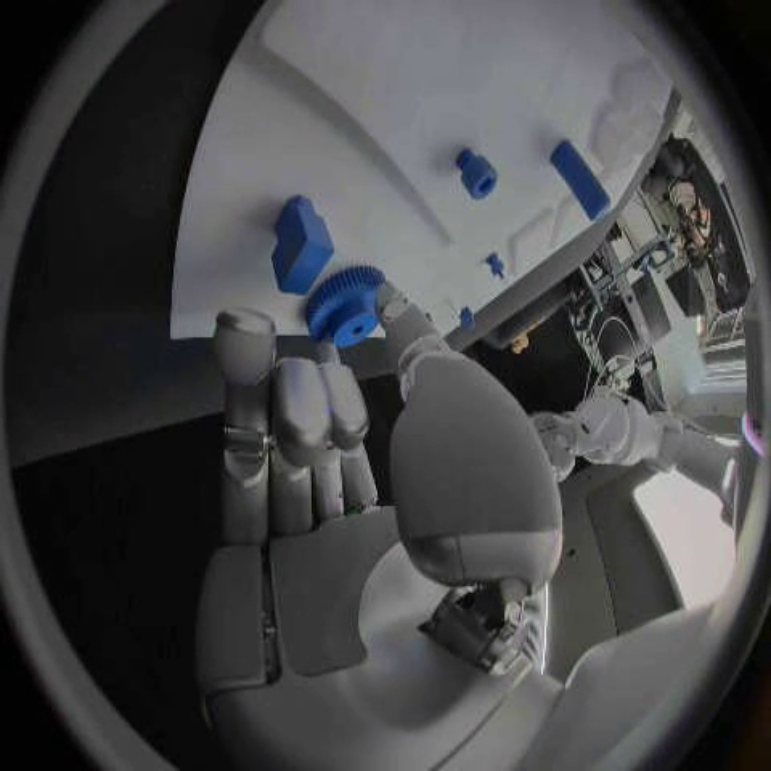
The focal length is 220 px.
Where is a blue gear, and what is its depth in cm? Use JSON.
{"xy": [344, 312], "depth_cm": 12.8}
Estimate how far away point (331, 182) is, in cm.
7.0
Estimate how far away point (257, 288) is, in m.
0.097
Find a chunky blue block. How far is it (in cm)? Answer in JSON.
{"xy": [304, 249], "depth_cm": 6.2}
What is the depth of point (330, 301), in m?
0.119
